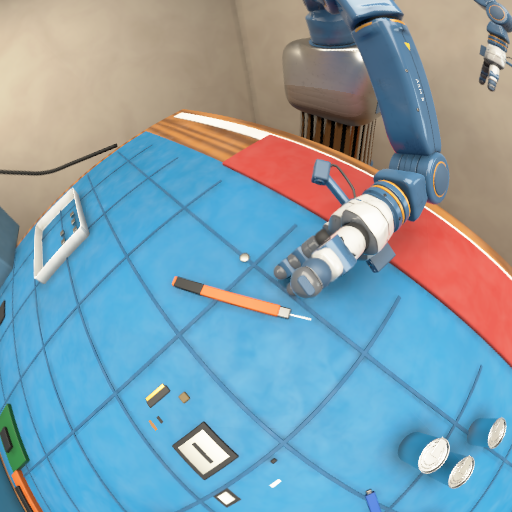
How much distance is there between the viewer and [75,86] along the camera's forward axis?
78.0 centimetres

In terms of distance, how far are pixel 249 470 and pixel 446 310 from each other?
0.353m

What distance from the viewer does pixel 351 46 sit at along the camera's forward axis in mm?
356

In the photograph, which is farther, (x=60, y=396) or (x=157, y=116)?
(x=157, y=116)

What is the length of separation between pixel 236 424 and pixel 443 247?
0.422m

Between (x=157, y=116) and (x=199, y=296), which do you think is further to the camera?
(x=157, y=116)

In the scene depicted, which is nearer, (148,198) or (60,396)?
(60,396)

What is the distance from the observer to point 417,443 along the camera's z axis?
0.436ft

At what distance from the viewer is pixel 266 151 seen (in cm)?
47.5

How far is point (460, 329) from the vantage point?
217 mm

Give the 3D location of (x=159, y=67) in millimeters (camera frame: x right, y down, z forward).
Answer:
(-740, -1446, 1122)

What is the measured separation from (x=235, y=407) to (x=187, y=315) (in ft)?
0.475

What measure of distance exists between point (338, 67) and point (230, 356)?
722mm

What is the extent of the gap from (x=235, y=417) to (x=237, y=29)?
250.0cm

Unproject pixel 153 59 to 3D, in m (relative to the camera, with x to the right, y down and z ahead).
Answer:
(-0.769, -1.475, 1.041)

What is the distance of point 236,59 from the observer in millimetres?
1480

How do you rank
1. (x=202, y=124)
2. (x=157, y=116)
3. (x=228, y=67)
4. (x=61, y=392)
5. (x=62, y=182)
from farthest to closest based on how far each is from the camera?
(x=228, y=67)
(x=157, y=116)
(x=62, y=182)
(x=202, y=124)
(x=61, y=392)

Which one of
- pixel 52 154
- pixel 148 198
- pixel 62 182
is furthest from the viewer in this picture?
pixel 62 182

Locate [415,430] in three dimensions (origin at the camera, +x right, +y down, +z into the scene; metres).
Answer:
(0.206, 0.226, 0.164)

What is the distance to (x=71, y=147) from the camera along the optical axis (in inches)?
40.73

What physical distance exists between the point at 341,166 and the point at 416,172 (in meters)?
0.233

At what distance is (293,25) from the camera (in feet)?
3.231

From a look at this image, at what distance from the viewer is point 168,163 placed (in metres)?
0.525
